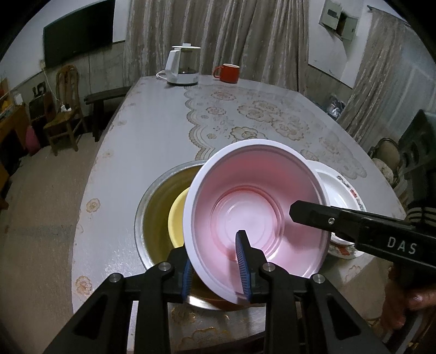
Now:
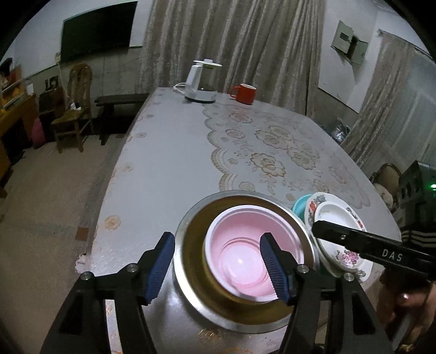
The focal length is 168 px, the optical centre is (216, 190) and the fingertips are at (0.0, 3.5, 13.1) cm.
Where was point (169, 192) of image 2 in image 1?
[145, 171]
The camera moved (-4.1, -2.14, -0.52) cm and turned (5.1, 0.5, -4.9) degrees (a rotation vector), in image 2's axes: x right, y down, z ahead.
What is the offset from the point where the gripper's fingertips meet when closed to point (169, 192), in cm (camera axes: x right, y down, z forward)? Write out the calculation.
Match in image 1: (145, 171)
Lens distortion: too large to triangulate
Depth by eye ≈ 26.5 cm
Right of the camera ≈ -7.7 cm
Down from the camera ≈ 0.4 cm
From the fingertips = (right, down, depth) - fingertips = (-7.7, 0.4, 26.5) - (0.0, 3.5, 13.1) = (-7.7, -3.1, 13.4) cm
Between the fingers? no
